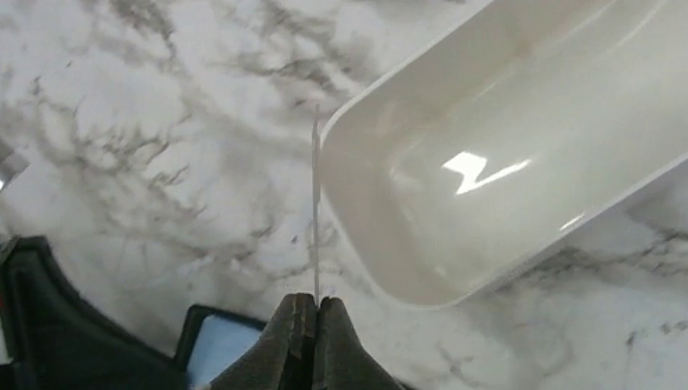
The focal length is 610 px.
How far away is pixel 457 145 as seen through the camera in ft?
1.099

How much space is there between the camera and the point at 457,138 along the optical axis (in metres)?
0.336

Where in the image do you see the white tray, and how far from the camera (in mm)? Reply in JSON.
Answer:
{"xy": [582, 103], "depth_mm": 310}

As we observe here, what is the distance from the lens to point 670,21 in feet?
0.978

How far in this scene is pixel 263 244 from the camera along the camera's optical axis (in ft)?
1.246

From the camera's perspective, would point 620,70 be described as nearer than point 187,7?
Yes

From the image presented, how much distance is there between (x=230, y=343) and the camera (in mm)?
350

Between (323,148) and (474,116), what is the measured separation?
0.304 ft

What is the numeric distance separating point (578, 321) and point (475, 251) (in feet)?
0.205

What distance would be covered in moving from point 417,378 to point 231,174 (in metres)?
0.174

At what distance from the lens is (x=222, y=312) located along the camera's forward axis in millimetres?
362

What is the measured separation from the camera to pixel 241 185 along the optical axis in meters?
0.391

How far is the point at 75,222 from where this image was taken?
1.471 ft

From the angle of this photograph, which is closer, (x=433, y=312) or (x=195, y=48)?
(x=433, y=312)

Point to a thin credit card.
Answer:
(315, 201)

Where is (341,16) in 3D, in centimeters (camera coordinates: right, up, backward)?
(-0.1, 10.8, -37.3)

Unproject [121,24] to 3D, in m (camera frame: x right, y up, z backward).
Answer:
(-0.163, 0.124, -0.448)

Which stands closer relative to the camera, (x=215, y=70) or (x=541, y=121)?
(x=541, y=121)

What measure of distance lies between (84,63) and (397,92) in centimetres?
28.6
